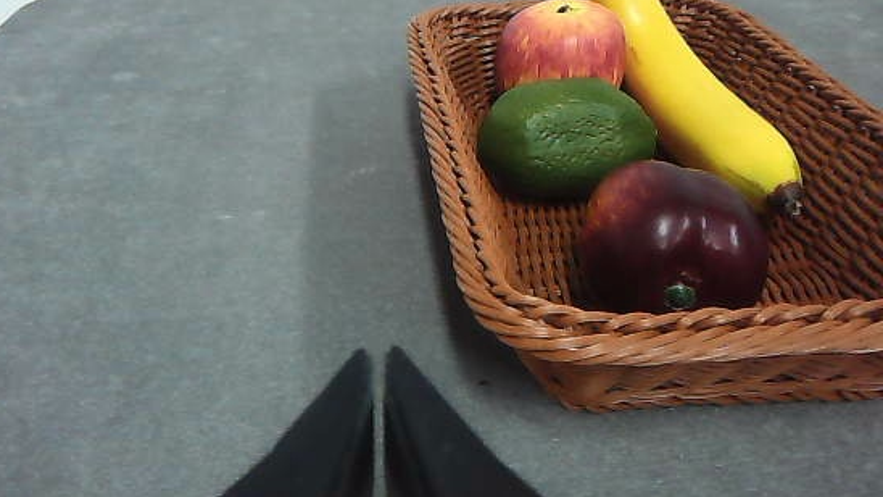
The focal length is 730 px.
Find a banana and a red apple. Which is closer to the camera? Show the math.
Banana: pixel (713, 133), depth: about 33.7 cm
Red apple: pixel (563, 36), depth: about 37.1 cm
Compare the depths: 33.7 < 37.1
Answer: banana
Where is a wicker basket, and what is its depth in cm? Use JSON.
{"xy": [809, 342], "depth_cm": 20.6}
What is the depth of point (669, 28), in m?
0.398
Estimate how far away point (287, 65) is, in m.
0.531
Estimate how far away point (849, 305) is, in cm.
21.1
